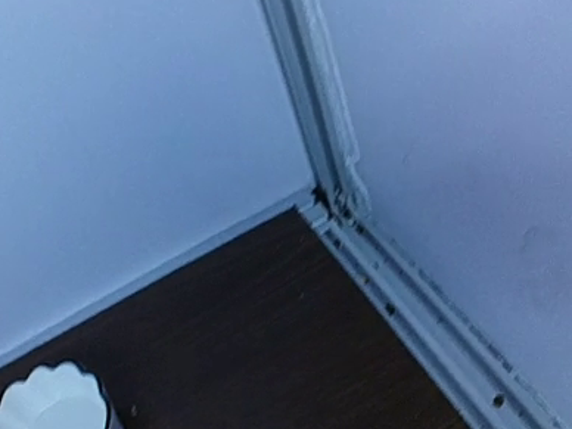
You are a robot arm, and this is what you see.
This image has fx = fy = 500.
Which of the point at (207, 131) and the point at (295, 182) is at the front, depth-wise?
The point at (207, 131).

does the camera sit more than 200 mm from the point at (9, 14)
Yep.

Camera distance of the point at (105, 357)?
435 mm.

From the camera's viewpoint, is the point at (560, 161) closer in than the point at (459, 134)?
Yep.

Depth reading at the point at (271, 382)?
372 mm.

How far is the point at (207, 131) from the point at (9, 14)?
202 mm.

